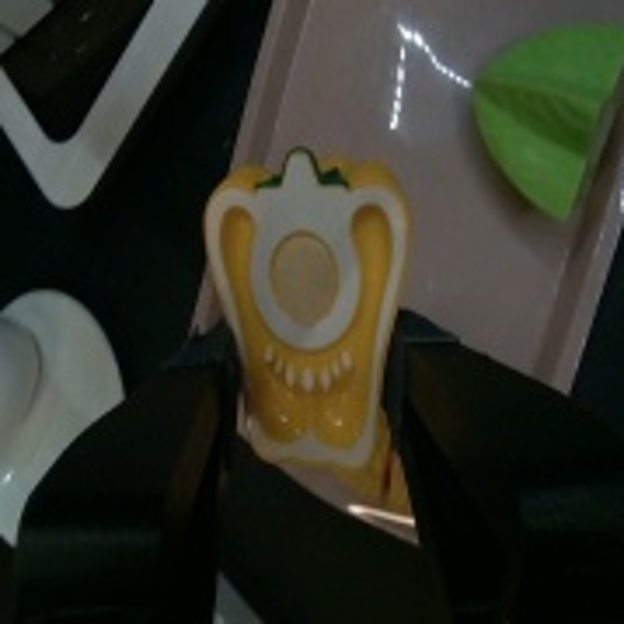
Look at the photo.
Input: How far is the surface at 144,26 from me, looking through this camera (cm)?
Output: About 24.9 cm
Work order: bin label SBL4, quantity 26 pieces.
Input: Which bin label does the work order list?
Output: The work order lists bin label SBL4.
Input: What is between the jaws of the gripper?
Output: A yellow toy bell pepper half is between the jaws.
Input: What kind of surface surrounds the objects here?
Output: The surface around them is dark, nearly black.
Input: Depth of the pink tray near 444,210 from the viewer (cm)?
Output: About 23.0 cm
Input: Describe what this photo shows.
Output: A dark two-jawed gripper is over a yellow toy bell pepper half with a white cut face, above a shiny pinkish tray. A bright green toy piece lies on the tray, and parts of white objects show on the left against a dark surface. The scene is dimly lit.
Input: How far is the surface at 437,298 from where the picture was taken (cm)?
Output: About 23.1 cm
